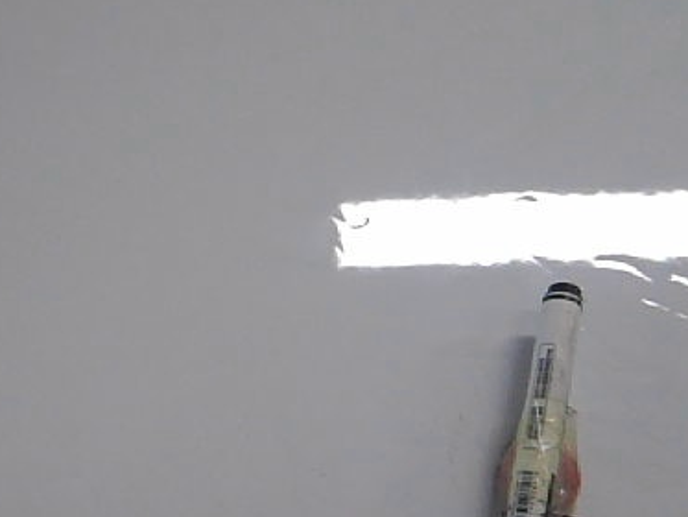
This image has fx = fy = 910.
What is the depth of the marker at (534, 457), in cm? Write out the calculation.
Real span ≈ 1.7 cm
Opposite edges: (513, 456), (561, 460)
Apparent span = sqrt((561 - 513)^2 + (460 - 456)^2) = 48 px
Depth = focal length * real span / apparent span = 910 * 1.7 / 48 = 32.2 cm
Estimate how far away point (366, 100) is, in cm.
42.4
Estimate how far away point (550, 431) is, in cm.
33.7
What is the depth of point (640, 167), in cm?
41.2
